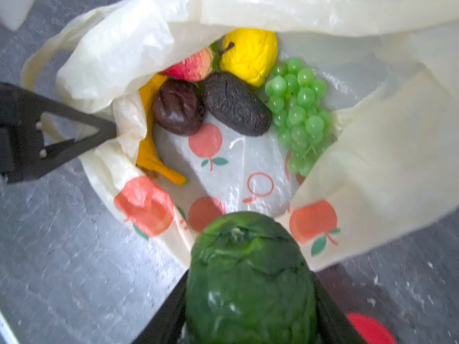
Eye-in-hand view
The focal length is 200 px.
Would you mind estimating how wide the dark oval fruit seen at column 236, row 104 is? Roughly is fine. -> 2 inches
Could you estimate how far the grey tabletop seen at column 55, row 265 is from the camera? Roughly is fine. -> 9 inches
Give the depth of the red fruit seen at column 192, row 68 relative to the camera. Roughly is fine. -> 8 inches
